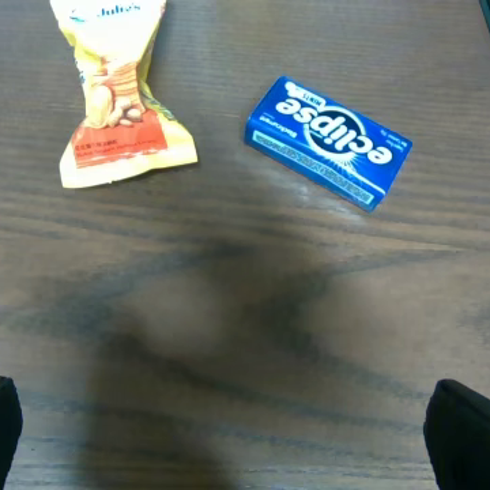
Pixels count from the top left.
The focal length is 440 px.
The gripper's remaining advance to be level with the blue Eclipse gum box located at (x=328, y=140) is 14.5 cm.
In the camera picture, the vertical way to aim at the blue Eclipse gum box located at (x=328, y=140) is up.
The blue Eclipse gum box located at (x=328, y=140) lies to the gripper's right.
